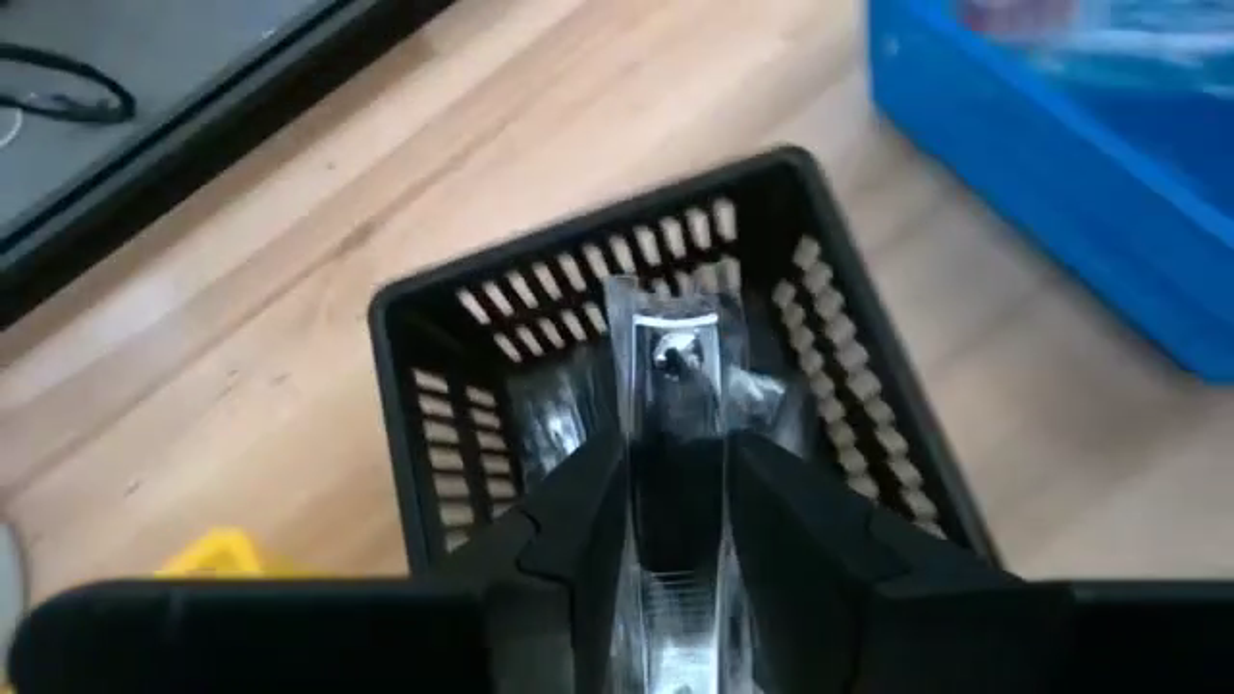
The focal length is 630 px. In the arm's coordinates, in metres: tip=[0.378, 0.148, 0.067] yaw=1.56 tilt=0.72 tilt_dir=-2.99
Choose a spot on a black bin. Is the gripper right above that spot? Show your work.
Black bin: at (434, 330)
Spot straight below the gripper: (679, 461)
Error right in the picture ≈ -0.063 m
Error up in the picture ≈ 0.041 m
Picture right, in the arm's axes = (cos(yaw), sin(yaw)) = (cos(1.56), sin(1.56)) = (0.011, 1.000)
Picture up, in the arm's axes = (-sin(yaw), cos(yaw)) = (-1.000, 0.011)
Move = error right × picture right + error up × picture up = -0.063 × (0.011, 1.000) + 0.041 × (-1.000, 0.011) = (-0.042, -0.063) m
Goal = tip + move = (0.378, 0.148) + (-0.042, -0.063) = (0.336, 0.085) m
Length of the move = √((-0.042)² + (-0.063)²) = 0.076 m
Lined up (within 0.02 m)? 0.076 ≥ 0.02, so no
